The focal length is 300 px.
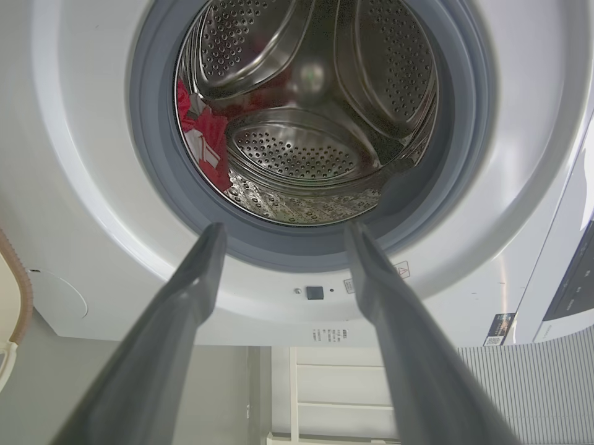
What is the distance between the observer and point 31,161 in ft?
1.048

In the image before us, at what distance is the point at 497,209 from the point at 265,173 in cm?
53.8

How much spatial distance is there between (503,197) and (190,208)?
33.5 centimetres

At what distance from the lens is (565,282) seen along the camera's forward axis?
0.343 meters

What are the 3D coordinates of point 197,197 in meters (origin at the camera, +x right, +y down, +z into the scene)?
(-0.122, -0.030, 0.368)

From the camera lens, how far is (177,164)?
13.72 inches

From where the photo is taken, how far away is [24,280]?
0.341 m

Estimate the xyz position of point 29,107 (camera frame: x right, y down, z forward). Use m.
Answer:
(-0.266, -0.114, 0.286)

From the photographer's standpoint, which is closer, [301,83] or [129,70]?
[129,70]

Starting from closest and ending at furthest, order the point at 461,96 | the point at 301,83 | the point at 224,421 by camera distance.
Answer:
1. the point at 461,96
2. the point at 301,83
3. the point at 224,421

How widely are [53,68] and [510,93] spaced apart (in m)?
0.413

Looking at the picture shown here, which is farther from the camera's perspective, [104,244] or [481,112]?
[104,244]

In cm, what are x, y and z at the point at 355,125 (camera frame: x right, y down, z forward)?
(12.9, -21.5, 67.0)

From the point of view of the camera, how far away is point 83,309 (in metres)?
0.453

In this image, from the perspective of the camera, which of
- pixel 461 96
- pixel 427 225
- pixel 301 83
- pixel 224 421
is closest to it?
pixel 461 96

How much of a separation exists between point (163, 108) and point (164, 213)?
0.125 m

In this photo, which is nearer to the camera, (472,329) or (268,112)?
(472,329)

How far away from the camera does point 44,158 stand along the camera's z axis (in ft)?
1.036

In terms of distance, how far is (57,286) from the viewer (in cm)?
43.2

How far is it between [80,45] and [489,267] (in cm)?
46.9

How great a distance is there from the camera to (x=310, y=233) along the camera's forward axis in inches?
16.69

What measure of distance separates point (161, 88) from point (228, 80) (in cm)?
40.4

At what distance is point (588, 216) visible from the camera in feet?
0.975
